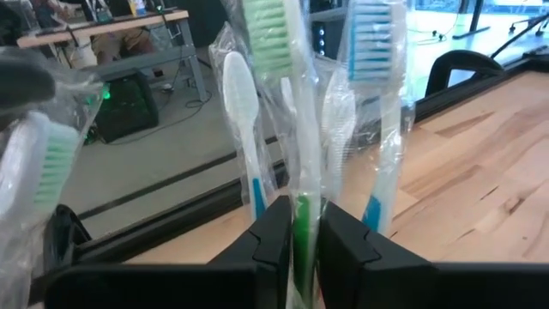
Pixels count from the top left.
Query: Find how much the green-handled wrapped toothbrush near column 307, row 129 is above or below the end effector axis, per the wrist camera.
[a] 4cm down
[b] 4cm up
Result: b
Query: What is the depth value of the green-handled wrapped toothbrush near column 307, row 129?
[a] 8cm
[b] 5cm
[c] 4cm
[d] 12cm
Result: a
